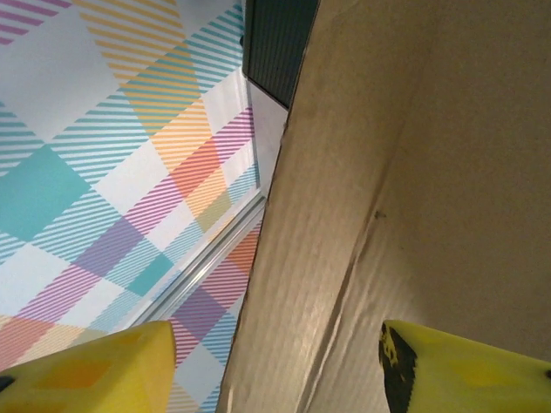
Estimate, in the real 3D scene, the distance from the plaid wall seen at 101,154 to point 101,228. [centimetres]
12.3 cm
Estimate how far from the lens the plaid wall seen at 101,154 is. [centimetres]
36.9 cm
How far into the scene is point 28,220, counting from the camera in centimetres?
34.4 cm
Tell me the distance from the camera to point 221,324. [centimetres]
75.2 cm
Given point 255,236 and point 146,353, return the one farther from the camera.
Point 255,236
How far off is point 101,228 from whoever took this picture in centimetres?
44.7 cm
